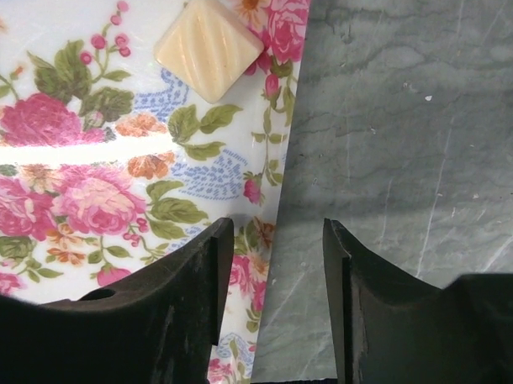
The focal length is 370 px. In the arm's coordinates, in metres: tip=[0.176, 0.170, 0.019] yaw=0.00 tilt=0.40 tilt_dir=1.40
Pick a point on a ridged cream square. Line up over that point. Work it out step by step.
Ridged cream square: at (208, 44)
Spot straight below the gripper: (278, 225)
Gap right in the picture ≈ -0.020 m
Gap up in the picture ≈ 0.071 m
Picture right, in the arm's axes = (cos(yaw), sin(yaw)) = (cos(0.00), sin(0.00)) = (1.000, 0.000)
Picture up, in the arm's axes = (-sin(yaw), cos(yaw)) = (0.000, 1.000)
Move = gap right · picture right + gap up · picture up = -0.020 · (1.000, 0.000) + 0.071 · (0.000, 1.000) = (-0.020, 0.071) m
Goal = tip + move = (0.176, 0.170) + (-0.020, 0.071) = (0.156, 0.241) m
Distance to move = √((-0.020)² + 0.071²) = 0.074 m
Already lined up (within 0.02 m)? 0.074 ≥ 0.02, so no
